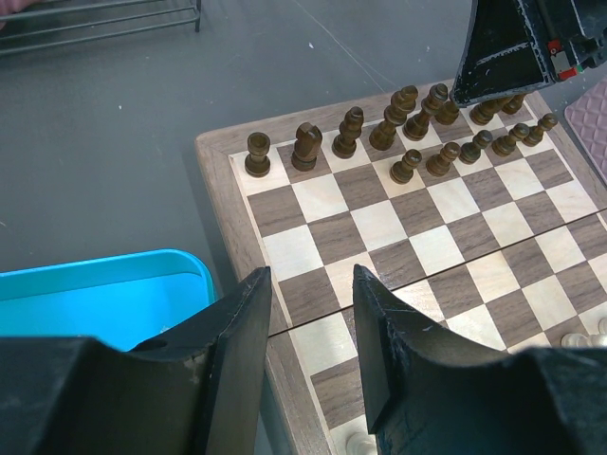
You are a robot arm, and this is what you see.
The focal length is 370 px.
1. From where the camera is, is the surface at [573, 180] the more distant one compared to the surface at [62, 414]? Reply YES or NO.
YES
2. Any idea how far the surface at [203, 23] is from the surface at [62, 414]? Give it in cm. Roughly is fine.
36 centimeters
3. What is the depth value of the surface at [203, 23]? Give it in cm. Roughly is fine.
32 centimeters
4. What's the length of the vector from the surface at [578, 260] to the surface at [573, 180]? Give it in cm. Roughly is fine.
7 centimeters
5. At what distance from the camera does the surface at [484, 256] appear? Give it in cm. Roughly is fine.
25 centimeters
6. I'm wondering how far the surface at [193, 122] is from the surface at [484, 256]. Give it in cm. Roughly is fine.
23 centimeters
